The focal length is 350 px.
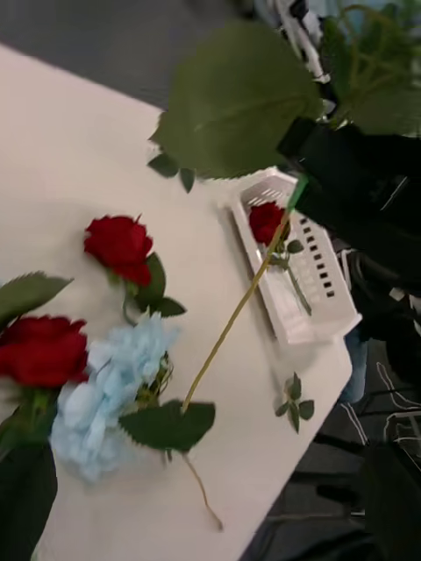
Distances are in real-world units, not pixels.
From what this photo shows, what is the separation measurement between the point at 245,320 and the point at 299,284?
0.941 ft

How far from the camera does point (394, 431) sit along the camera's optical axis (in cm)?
354.2

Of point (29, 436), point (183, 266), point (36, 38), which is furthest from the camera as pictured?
point (36, 38)

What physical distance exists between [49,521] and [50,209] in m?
0.319

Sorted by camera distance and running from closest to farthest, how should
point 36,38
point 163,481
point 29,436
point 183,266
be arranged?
point 29,436 → point 163,481 → point 183,266 → point 36,38

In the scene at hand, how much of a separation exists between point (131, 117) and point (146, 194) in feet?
0.490

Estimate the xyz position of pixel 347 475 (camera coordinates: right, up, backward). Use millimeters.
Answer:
(471, -661, -1153)

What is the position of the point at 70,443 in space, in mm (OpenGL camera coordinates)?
(-120, -141, -296)

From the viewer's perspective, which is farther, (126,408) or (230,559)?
(230,559)

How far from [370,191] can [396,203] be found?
0.051ft

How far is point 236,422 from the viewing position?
536 millimetres

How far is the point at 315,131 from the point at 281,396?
1.925ft

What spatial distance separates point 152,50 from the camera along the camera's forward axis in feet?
7.638

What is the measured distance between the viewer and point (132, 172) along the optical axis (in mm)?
545

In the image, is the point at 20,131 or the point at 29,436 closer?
the point at 29,436

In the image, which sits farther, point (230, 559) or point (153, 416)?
point (230, 559)

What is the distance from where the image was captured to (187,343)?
51.2 cm

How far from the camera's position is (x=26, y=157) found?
405 millimetres

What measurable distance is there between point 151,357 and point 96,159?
31.3 centimetres

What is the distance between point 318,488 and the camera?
117.4cm

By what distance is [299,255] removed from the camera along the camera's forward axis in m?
0.898

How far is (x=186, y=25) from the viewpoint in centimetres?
289.0

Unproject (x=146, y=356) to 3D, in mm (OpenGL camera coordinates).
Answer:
(-60, -73, -333)
